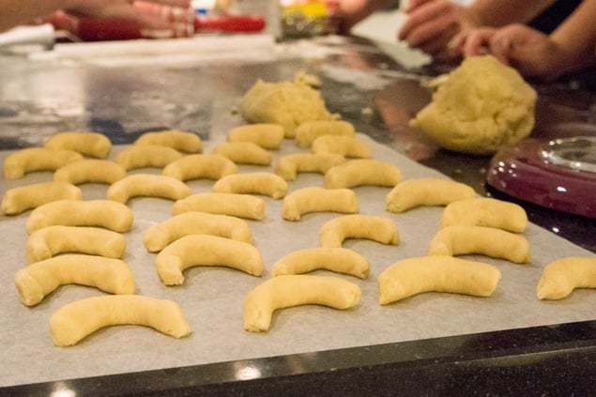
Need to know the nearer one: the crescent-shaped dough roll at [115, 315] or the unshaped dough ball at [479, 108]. The crescent-shaped dough roll.
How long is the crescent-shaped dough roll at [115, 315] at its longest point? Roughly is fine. ~72 mm.
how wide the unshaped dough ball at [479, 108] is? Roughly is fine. ~102 mm.
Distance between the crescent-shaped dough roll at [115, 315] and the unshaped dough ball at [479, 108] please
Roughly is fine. ~405 mm.
